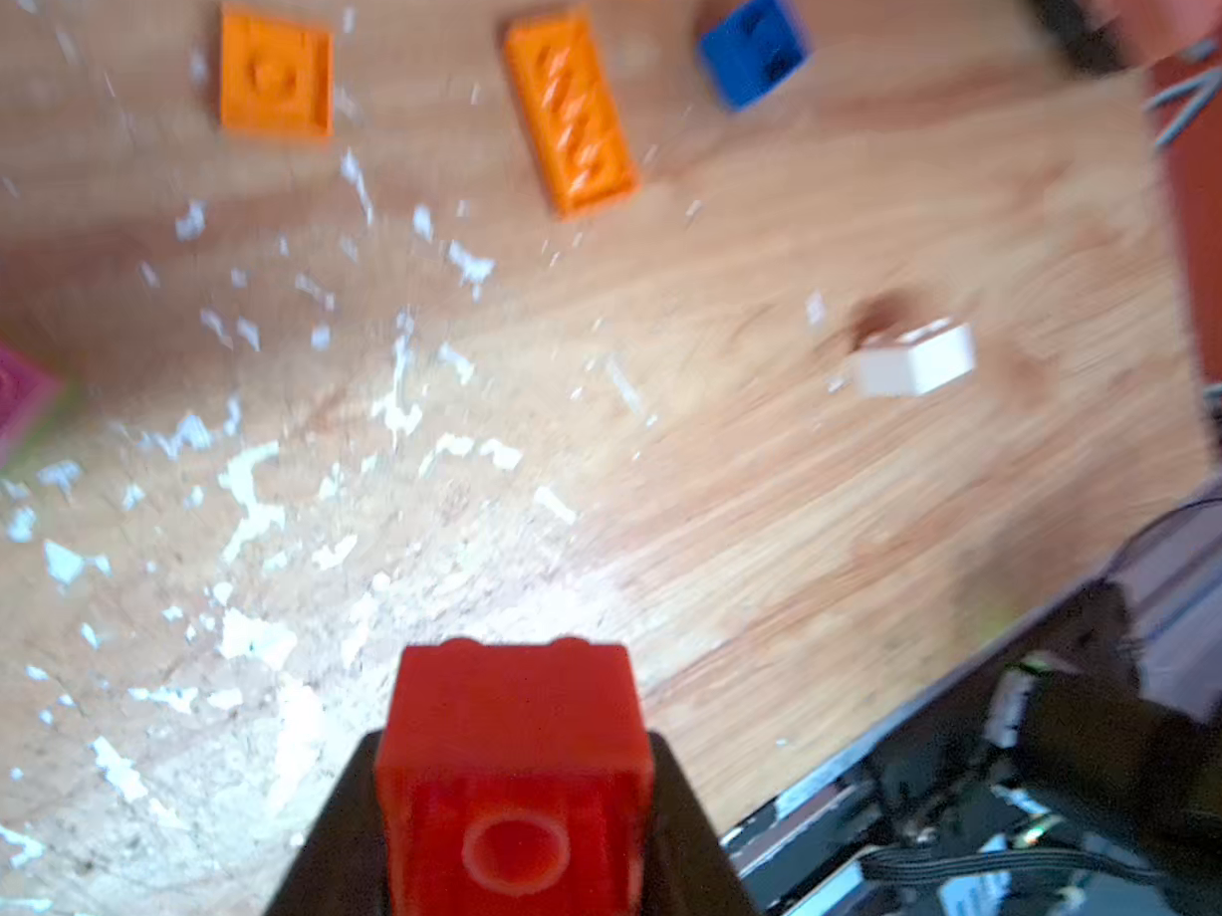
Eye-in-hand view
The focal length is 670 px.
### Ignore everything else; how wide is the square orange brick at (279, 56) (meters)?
0.033 meters

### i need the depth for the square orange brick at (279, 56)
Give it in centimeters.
20.8 centimeters

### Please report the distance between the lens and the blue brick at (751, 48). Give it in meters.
0.264 meters

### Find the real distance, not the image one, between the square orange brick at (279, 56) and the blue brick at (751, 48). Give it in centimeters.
17.8 centimeters

